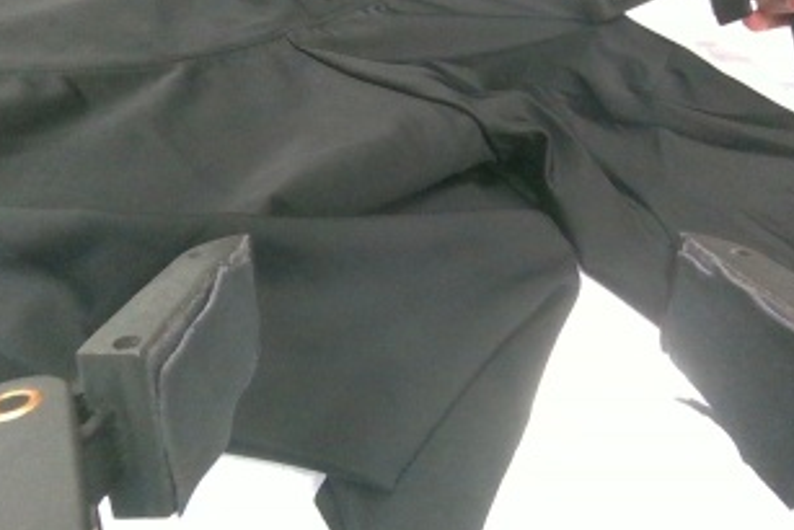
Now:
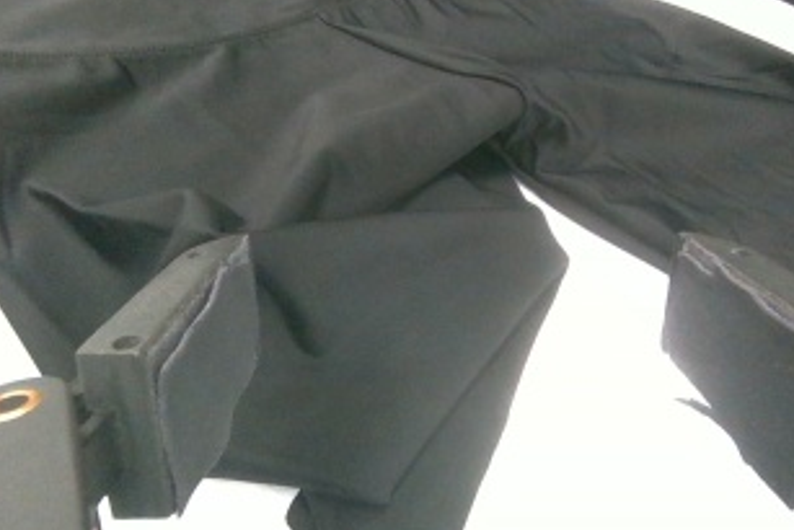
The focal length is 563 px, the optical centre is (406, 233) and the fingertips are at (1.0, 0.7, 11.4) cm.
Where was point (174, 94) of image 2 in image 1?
[125, 114]
